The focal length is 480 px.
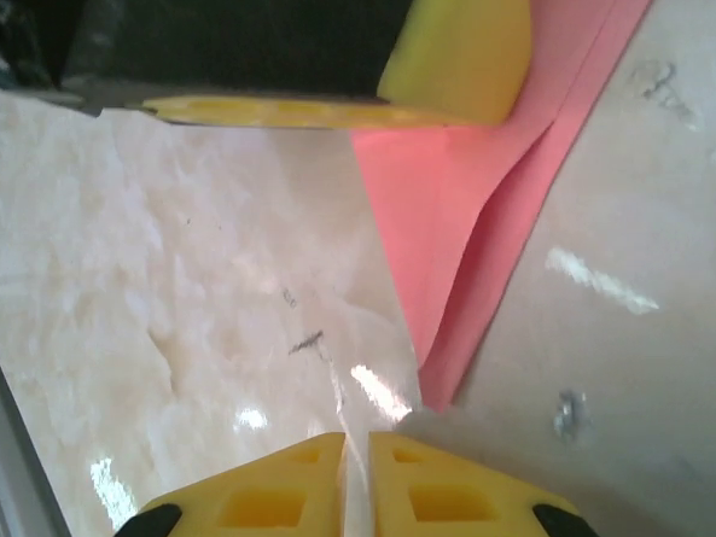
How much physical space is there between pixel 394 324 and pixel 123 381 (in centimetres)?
10.7

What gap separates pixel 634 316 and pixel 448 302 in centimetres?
3.1

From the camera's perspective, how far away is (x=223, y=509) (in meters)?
0.064

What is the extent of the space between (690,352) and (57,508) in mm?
214

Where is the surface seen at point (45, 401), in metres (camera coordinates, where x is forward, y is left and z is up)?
(0.189, 0.127, -0.054)

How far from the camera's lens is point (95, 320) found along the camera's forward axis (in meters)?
0.172

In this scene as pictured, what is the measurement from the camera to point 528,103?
0.087 metres

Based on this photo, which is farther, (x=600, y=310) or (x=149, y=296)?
(x=149, y=296)

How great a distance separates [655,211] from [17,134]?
28.5 centimetres

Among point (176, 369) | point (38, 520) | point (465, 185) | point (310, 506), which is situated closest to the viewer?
point (310, 506)

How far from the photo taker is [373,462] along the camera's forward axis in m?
0.077

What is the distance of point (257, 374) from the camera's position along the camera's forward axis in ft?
0.394

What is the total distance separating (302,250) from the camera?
11.6 centimetres

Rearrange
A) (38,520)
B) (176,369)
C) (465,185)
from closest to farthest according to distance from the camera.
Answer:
(465,185) < (176,369) < (38,520)

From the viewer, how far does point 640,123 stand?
0.250ft

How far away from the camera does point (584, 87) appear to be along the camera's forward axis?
81 millimetres

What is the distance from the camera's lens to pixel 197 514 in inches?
2.39

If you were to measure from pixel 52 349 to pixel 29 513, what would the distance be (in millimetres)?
67

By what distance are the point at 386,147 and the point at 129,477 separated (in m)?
0.129

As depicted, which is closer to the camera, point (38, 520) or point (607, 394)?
point (607, 394)

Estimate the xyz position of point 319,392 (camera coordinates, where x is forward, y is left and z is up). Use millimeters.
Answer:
(108, 9, -28)

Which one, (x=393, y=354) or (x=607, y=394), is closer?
(x=607, y=394)

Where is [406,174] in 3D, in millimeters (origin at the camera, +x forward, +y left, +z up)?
(101, -10, 20)
